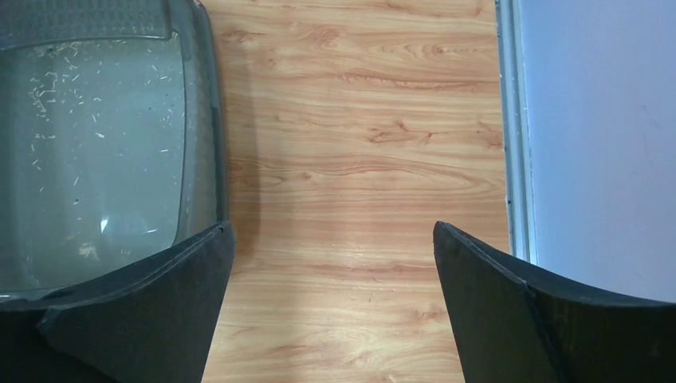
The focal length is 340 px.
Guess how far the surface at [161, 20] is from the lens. Somewhere near 0.365 m.
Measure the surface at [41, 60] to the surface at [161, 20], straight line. They're about 0.184 m apart.
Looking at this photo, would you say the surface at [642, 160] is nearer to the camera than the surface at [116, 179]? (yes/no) Yes.
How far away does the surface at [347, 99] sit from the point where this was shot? Roughly 0.450 m.
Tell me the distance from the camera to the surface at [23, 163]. Roughly 0.398 m.
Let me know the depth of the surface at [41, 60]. Somewhere near 0.417 m.
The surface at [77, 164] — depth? Approximately 0.403 m.
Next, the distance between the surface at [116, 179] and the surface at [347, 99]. I'd say 0.300 m.
